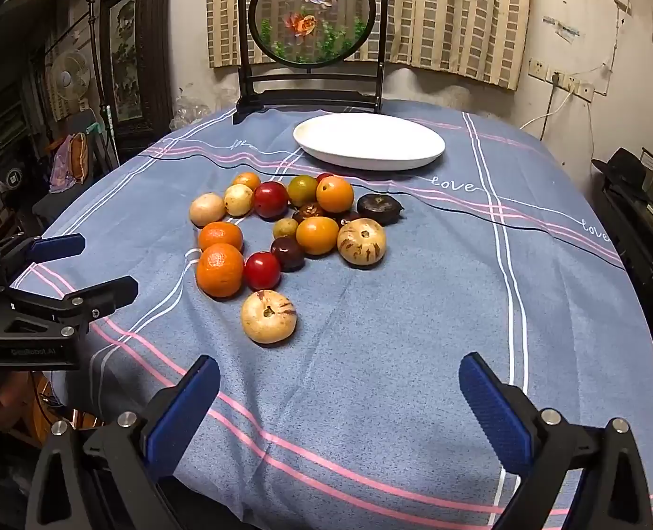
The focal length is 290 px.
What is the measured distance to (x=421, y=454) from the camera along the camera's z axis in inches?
5.48

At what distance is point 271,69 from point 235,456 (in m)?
1.510

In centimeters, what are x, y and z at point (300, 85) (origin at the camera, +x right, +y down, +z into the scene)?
(-13.7, -86.9, 121.1)

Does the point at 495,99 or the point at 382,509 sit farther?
the point at 495,99

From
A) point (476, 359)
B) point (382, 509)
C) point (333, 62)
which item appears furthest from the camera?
point (333, 62)

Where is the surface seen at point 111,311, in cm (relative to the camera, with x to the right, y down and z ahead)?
(-12.3, 2.5, 13.1)

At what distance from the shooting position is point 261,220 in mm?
331

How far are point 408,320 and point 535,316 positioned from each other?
0.407 ft

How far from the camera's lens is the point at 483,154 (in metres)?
0.457

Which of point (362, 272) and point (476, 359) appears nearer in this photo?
point (476, 359)

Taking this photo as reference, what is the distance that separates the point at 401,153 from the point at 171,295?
404 mm

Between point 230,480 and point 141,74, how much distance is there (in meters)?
1.887

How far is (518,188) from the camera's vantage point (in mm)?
373

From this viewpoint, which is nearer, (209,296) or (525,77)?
(209,296)

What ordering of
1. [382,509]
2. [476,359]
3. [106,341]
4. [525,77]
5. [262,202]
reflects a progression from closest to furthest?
[476,359]
[382,509]
[106,341]
[262,202]
[525,77]

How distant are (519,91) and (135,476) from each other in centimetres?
142.7

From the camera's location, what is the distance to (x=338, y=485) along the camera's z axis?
0.126 m

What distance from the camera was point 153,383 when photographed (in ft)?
0.547

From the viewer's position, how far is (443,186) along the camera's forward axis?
37.9cm

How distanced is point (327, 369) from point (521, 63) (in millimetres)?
1216

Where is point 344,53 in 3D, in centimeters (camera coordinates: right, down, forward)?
(3.4, -48.6, 53.6)

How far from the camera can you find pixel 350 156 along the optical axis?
36.7 centimetres

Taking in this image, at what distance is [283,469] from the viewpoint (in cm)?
13.2
